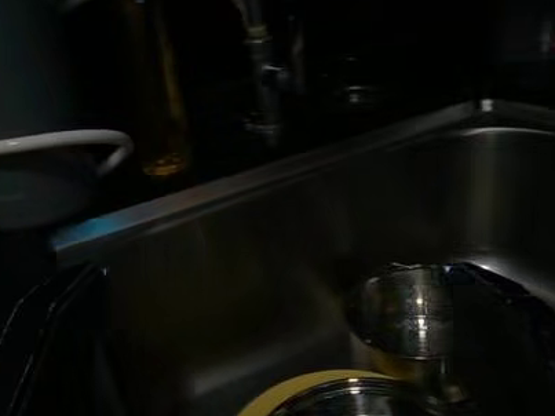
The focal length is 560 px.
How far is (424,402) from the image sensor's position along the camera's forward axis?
1.497 ft

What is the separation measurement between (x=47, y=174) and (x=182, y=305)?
0.557ft

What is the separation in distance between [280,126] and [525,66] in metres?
0.333

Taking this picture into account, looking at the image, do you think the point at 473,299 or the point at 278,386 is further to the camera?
the point at 278,386

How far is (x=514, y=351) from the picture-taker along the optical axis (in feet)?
0.276

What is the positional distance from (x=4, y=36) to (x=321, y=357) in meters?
0.405

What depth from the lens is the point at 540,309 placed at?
0.085 meters

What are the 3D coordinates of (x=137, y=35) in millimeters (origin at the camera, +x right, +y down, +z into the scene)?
(-123, -151, 485)

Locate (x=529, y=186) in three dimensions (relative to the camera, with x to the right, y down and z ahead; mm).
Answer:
(259, -22, 602)

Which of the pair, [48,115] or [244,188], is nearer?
[48,115]

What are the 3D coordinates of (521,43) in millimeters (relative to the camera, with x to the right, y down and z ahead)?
(295, -201, 710)

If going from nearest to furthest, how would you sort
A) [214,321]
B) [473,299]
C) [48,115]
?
[473,299] < [48,115] < [214,321]

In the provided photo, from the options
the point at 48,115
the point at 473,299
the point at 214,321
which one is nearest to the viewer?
the point at 473,299

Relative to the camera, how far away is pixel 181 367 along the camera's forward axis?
0.528 metres

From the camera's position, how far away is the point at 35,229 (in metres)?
0.465

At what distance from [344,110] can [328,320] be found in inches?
8.99

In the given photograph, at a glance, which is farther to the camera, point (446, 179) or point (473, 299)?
point (446, 179)

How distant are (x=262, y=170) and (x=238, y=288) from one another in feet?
0.388

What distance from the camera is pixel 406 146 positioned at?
59.8 centimetres

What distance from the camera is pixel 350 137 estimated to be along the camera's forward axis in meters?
0.594

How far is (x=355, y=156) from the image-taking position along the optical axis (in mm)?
580

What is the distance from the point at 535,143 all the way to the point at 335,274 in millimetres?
242

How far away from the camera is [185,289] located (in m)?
0.520
